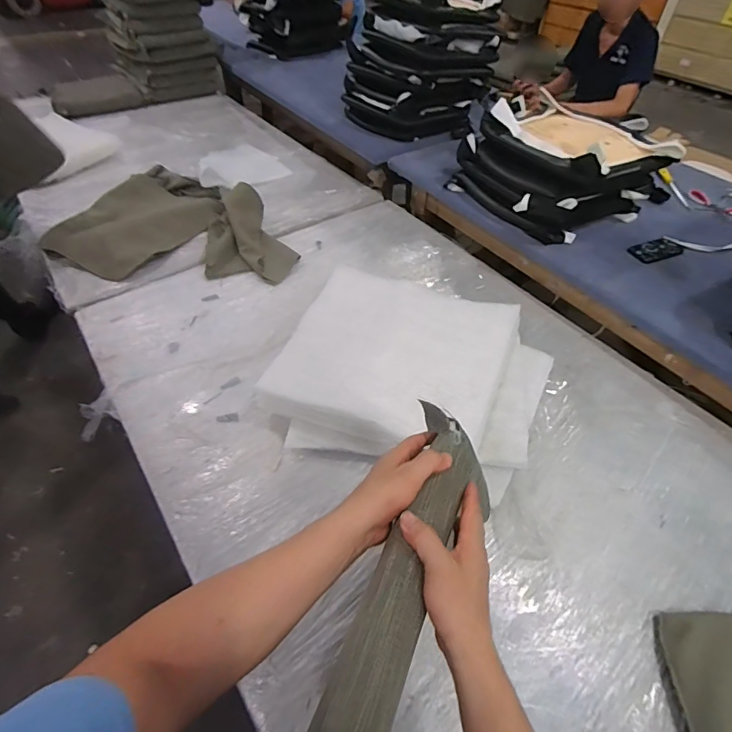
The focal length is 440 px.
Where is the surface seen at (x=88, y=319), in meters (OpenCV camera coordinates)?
(-0.812, -0.135, 1.281)

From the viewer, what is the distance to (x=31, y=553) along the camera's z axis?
1.459 meters

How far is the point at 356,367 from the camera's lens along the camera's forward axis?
1.016m

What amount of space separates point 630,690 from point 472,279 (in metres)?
1.100

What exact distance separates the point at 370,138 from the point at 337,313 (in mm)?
1089

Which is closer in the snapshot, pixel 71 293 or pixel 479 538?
pixel 479 538

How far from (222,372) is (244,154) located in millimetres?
1320

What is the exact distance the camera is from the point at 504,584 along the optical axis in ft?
2.724

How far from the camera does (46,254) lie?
1.465m

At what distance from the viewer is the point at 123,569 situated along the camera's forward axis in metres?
1.451

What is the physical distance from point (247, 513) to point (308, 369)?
34.2cm

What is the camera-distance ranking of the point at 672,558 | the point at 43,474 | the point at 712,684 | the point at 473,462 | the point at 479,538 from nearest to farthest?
1. the point at 479,538
2. the point at 473,462
3. the point at 712,684
4. the point at 672,558
5. the point at 43,474

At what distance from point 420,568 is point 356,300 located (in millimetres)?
843

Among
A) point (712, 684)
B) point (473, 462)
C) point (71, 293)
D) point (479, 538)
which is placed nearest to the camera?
point (479, 538)

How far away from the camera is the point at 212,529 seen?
0.887 m

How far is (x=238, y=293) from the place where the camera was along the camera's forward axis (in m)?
1.380

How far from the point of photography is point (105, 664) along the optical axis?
35.0 cm

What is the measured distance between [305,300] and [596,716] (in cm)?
114.2

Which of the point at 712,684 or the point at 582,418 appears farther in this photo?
the point at 582,418

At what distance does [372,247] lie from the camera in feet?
5.020

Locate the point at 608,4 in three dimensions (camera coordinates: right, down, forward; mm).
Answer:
(1020, -1519, 1839)

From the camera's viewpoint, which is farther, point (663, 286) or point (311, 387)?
point (663, 286)

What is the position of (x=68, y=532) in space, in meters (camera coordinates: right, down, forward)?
(-0.978, 0.546, 1.439)
